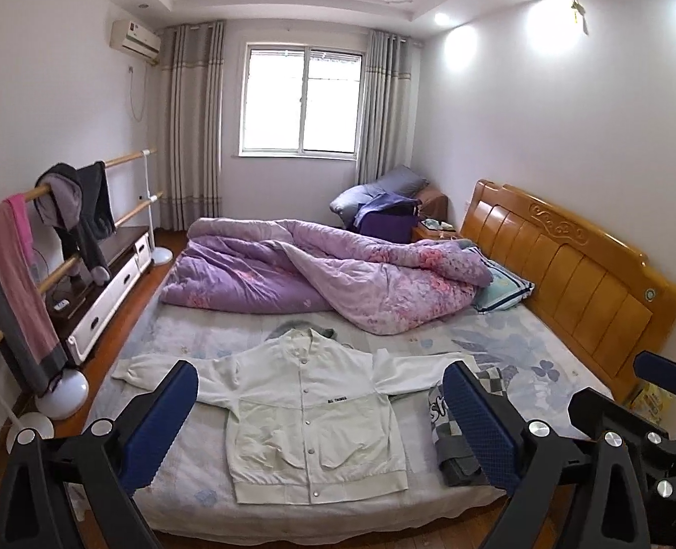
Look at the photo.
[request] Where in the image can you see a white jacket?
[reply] (314, 421)
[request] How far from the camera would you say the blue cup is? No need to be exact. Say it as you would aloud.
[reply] Not visible
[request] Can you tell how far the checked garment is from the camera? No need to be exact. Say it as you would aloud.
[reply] Eighty-seven centimetres
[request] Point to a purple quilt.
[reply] (320, 269)
